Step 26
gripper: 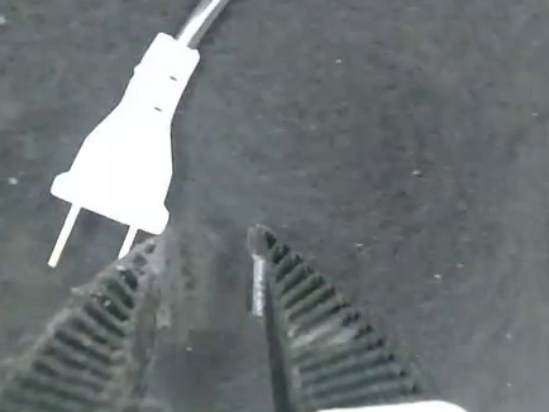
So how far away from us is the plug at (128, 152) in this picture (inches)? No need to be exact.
5

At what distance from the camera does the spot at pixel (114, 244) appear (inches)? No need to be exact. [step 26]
5

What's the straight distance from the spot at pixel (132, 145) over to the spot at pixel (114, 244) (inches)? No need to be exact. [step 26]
1

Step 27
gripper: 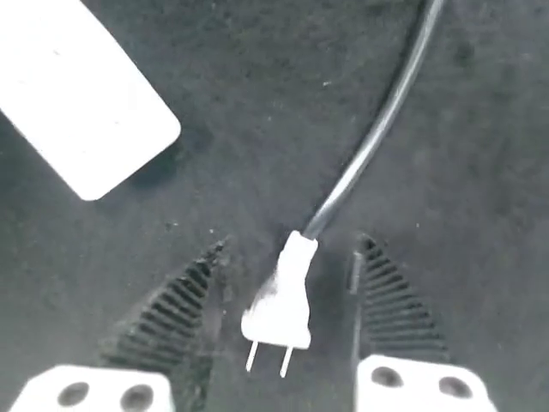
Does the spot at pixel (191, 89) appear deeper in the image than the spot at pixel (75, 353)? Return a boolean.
False

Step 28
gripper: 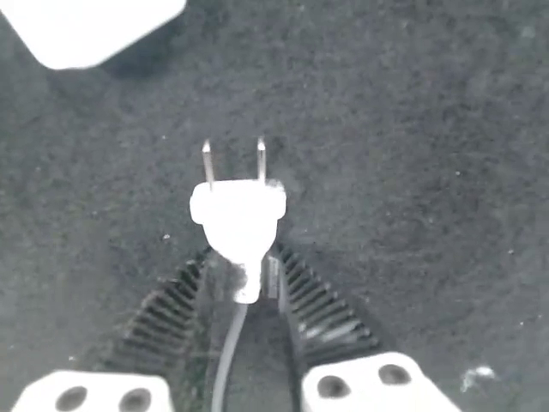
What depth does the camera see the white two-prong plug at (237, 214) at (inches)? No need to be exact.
4

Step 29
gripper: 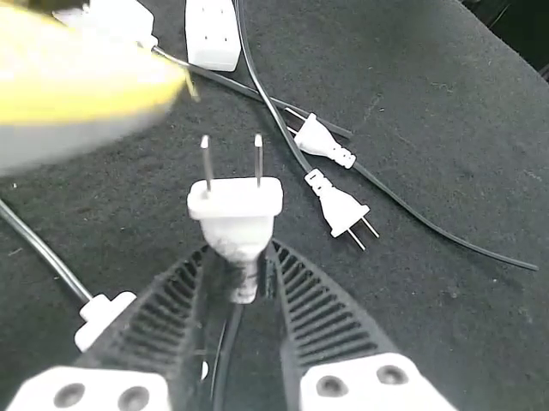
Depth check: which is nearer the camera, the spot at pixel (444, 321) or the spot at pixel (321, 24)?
spot at pixel (444, 321)

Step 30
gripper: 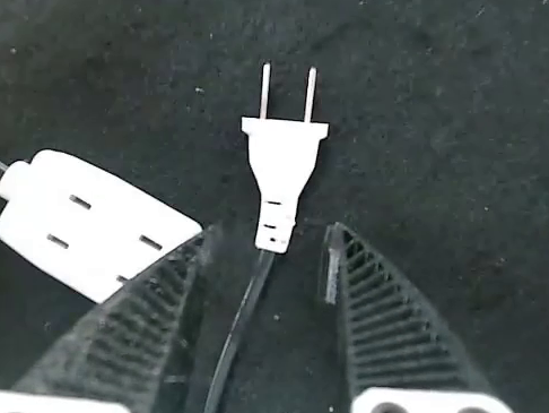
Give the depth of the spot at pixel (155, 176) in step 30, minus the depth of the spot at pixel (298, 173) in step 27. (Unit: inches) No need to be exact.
1

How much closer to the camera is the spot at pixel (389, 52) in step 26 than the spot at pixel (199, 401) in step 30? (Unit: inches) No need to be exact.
1

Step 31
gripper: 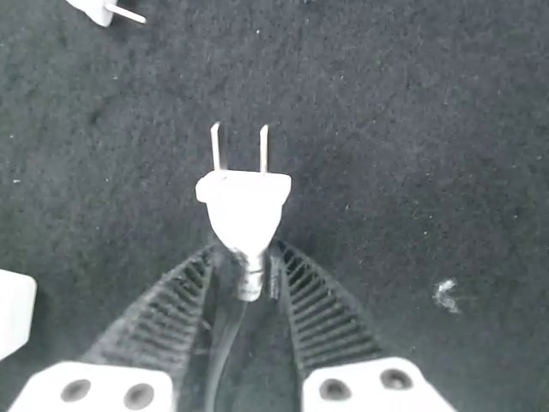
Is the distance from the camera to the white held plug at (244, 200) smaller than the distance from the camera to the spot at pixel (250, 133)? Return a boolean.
True

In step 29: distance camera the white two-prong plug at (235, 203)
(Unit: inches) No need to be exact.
4

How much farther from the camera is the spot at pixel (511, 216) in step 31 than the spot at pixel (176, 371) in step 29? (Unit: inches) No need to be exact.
3

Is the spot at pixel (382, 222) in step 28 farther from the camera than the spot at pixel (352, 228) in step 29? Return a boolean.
False

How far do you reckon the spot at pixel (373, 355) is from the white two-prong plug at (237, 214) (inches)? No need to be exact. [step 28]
2

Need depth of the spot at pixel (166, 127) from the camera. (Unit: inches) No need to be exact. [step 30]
6

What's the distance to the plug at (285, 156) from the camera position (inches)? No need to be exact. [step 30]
6

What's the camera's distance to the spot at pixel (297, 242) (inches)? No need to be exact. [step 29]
8

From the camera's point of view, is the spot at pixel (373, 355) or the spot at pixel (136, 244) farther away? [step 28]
spot at pixel (136, 244)

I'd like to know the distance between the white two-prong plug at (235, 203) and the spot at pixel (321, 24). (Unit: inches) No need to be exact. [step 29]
9

